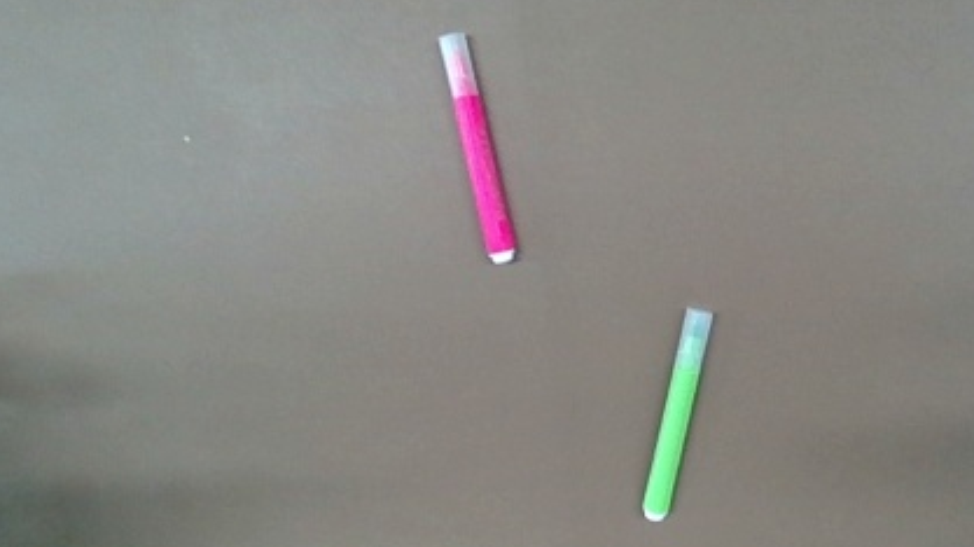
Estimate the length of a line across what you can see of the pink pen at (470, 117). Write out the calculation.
True size ≈ 13.5 cm
Edges: (450, 33), (505, 263)
Size in the image = sqrt((505 - 450)^2 + (263 - 33)^2) = 236 px
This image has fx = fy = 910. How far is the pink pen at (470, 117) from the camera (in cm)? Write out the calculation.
Depth = focal length * true size / size in the image = 910 * 13.5 / 236 = 52.1 cm
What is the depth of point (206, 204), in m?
0.559
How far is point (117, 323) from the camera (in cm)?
58.2
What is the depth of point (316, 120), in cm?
54.0
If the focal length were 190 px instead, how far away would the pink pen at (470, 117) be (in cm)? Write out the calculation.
Depth = focal length * true size / size in the image = 190 * 13.5 / 236 = 10.9 cm
